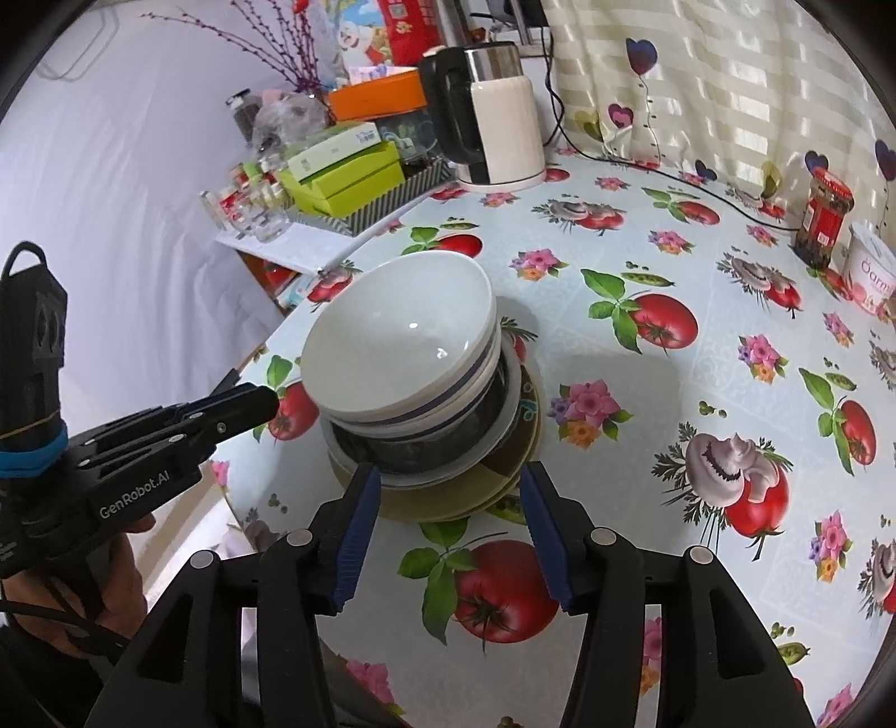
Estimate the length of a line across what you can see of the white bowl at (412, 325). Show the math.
True span ≈ 10.7 cm
Opposite edges: (320, 408), (480, 267)
Span in pixels = √((480 − 320)² + (408 − 267)²) = 213 px
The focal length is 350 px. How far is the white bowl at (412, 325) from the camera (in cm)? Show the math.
Distance = focal length × true span ÷ span in pixels = 350 × 10.7 ÷ 213 = 17.6 cm
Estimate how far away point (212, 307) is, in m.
0.923
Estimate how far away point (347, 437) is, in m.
0.204
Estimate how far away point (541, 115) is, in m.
0.478
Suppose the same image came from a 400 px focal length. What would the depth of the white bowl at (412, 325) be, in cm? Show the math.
Distance = focal length × true span ÷ span in pixels = 400 × 10.7 ÷ 213 = 20.1 cm
